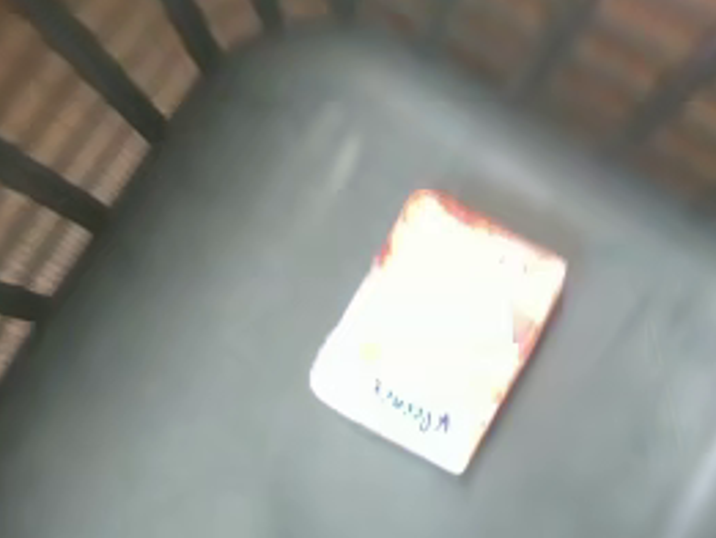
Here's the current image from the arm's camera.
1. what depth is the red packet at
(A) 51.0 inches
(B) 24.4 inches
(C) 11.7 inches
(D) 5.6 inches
C
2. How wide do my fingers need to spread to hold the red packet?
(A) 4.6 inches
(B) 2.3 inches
B
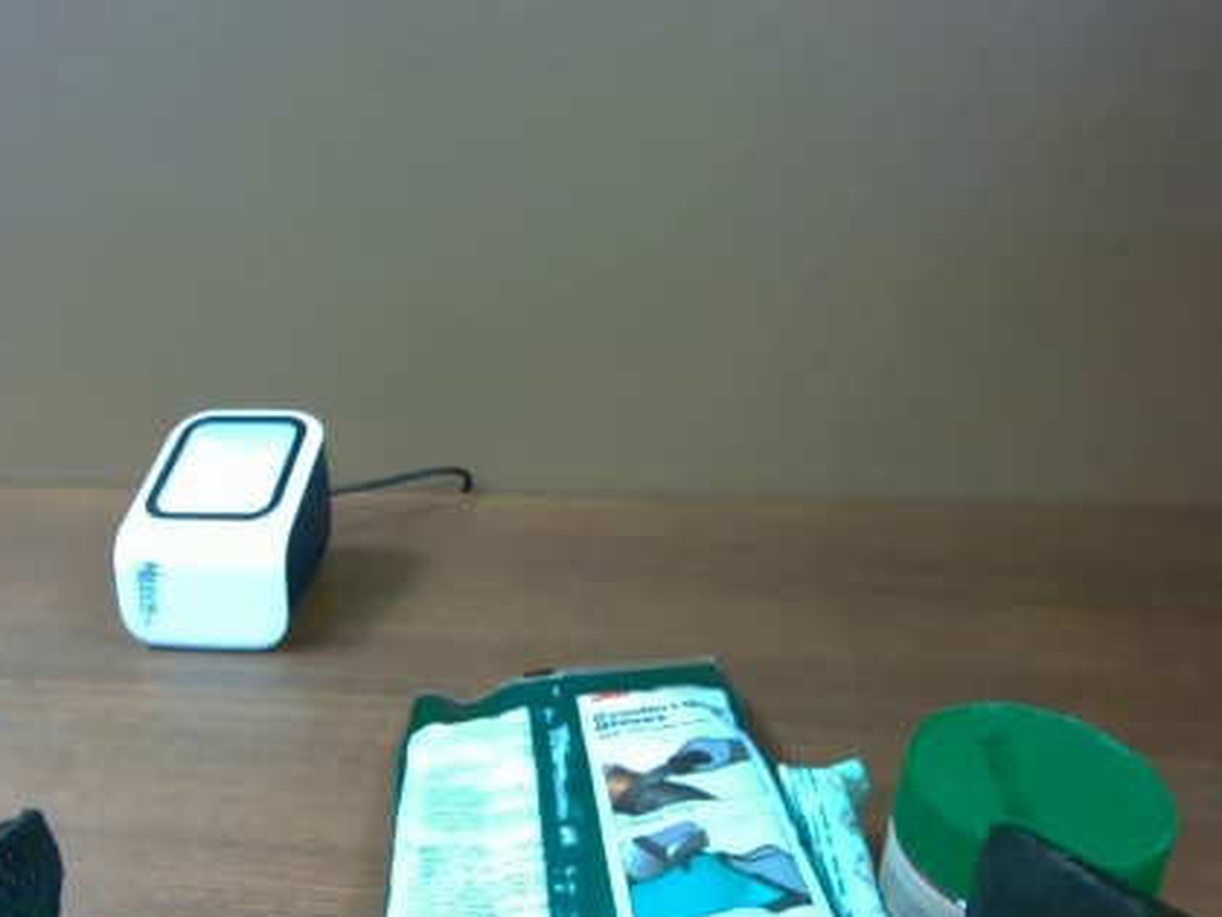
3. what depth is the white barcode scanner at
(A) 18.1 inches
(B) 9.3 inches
A
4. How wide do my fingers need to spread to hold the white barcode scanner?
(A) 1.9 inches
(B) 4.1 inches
B
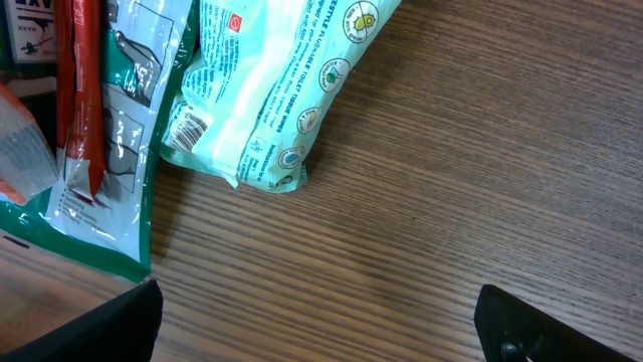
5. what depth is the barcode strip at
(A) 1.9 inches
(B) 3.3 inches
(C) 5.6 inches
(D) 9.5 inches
C
